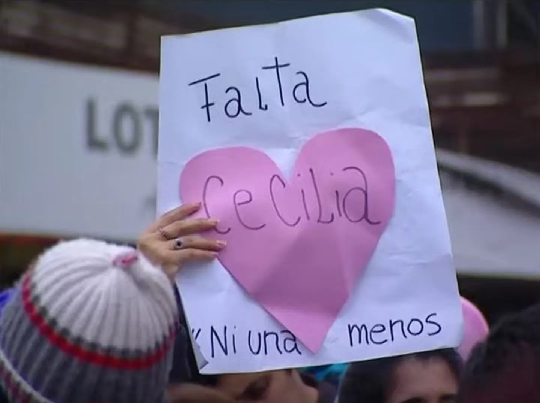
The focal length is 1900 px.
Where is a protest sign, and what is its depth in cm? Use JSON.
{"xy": [309, 190], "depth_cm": 254.8}
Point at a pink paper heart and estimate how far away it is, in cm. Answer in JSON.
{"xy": [298, 222], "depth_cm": 252.9}
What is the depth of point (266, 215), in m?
2.533
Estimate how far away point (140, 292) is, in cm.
231.5
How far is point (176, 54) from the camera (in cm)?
260.9
